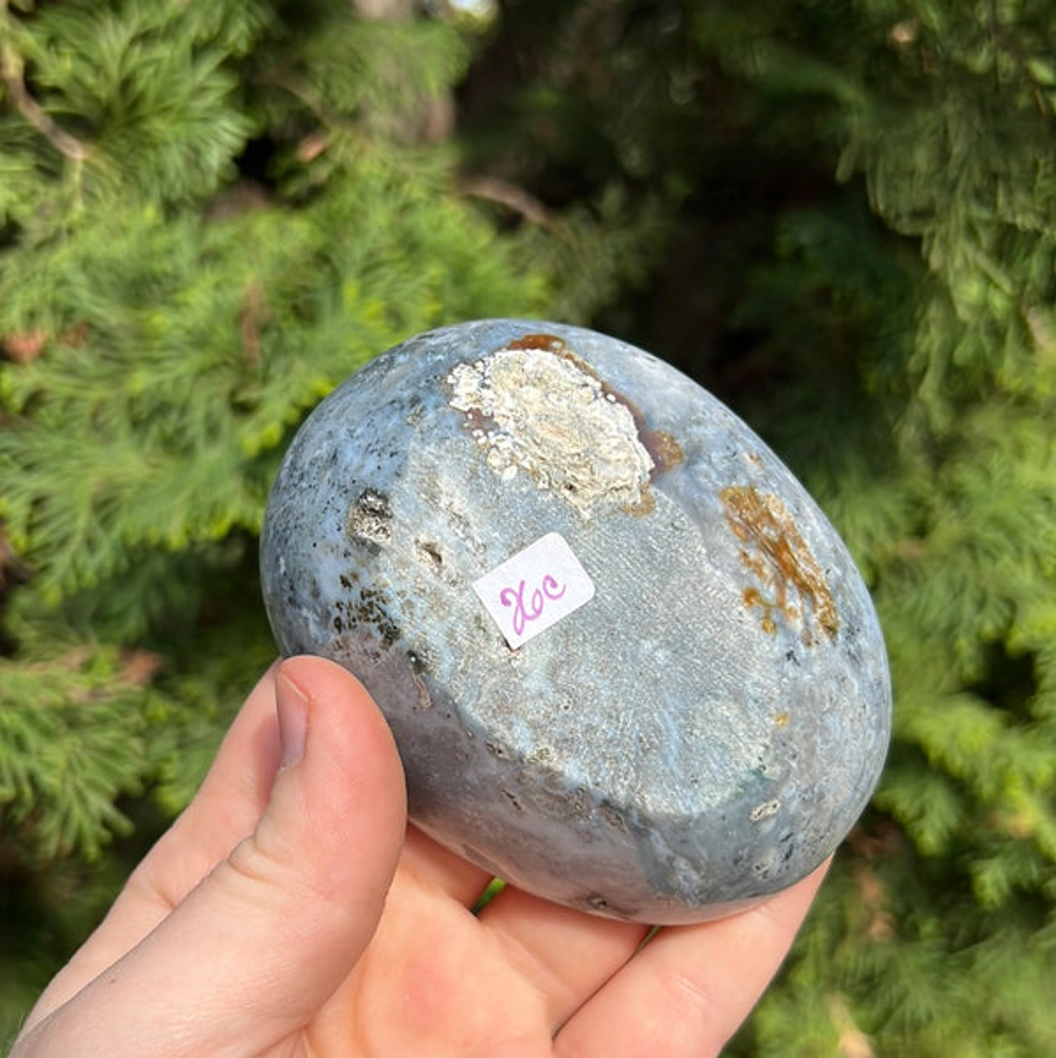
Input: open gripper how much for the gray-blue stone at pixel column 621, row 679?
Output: 74 millimetres
